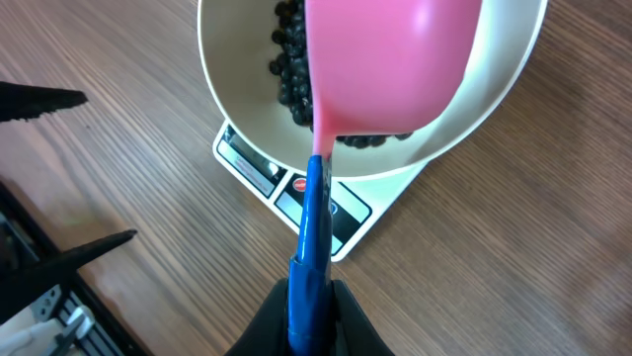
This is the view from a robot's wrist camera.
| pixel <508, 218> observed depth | 9.0 in |
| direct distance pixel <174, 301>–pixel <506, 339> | 12.5 in |
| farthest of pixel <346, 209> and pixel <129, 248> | pixel <129, 248> |
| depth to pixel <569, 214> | 8.5 in |
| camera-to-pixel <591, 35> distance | 7.9 in |
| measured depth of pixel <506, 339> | 9.4 in |
